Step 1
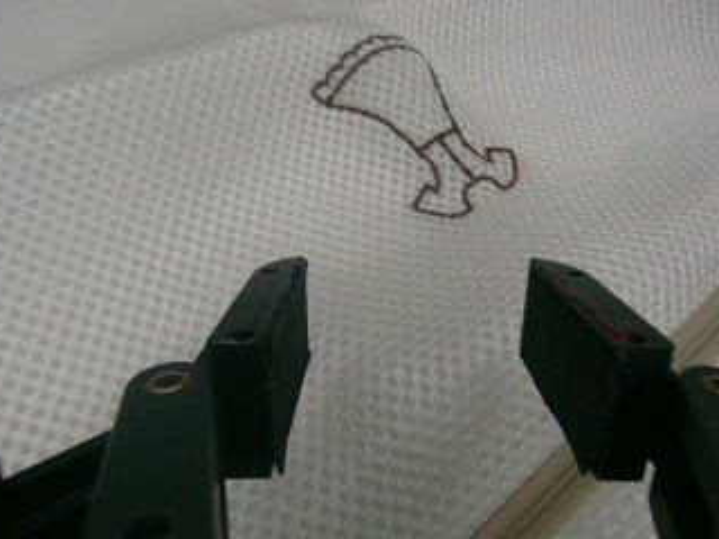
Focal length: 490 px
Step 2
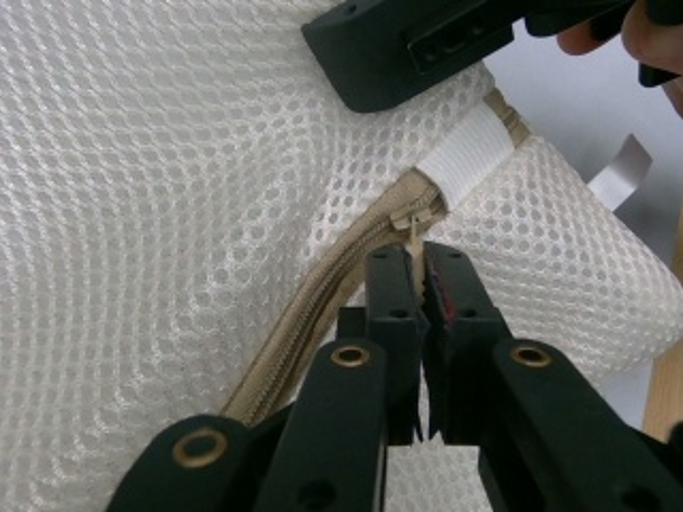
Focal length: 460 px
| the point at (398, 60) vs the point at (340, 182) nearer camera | point at (398, 60) |
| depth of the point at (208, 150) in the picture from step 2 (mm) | 145 |
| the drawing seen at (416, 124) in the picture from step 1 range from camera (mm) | 180 |
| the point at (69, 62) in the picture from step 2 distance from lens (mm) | 140 |
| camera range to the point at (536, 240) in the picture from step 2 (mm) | 144 |
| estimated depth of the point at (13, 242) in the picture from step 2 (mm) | 135 |
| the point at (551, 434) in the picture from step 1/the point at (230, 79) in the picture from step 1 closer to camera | point at (551, 434) in the picture from step 1 |
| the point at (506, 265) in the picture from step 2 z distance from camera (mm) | 146 |
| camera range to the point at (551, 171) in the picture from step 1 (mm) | 185 |
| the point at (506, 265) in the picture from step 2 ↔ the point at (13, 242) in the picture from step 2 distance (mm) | 146 |
